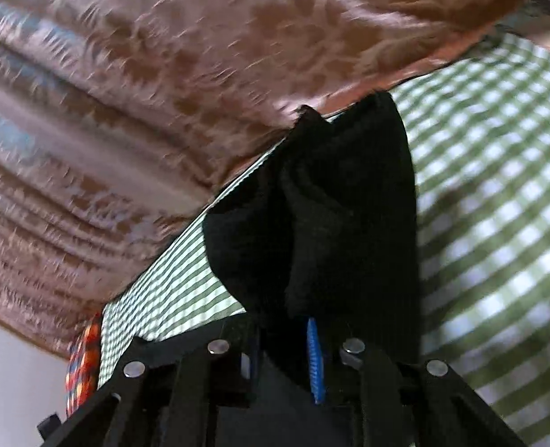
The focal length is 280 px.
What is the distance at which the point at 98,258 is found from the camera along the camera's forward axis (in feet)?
1.99

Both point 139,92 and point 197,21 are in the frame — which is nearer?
point 197,21

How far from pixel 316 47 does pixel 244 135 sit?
8.72 inches

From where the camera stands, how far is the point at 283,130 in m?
0.48

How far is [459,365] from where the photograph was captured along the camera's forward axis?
137 mm

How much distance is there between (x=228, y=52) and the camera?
1.062 feet

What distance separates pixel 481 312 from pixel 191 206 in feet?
1.78

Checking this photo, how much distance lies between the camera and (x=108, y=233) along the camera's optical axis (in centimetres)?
54.8

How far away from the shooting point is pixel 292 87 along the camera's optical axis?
0.39m

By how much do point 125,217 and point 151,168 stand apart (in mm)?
156

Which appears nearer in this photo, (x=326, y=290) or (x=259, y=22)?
(x=326, y=290)

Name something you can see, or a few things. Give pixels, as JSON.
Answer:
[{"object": "pants", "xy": [326, 214]}]

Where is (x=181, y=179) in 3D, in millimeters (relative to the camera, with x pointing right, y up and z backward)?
(-183, 87, -512)

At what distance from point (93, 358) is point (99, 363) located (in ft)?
0.08

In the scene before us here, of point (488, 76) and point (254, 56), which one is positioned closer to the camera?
point (488, 76)

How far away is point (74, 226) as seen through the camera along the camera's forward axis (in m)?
0.50

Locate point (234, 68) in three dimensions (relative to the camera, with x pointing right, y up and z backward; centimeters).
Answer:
(-6.0, 22.8, -35.6)

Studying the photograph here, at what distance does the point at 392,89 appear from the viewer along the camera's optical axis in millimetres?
327
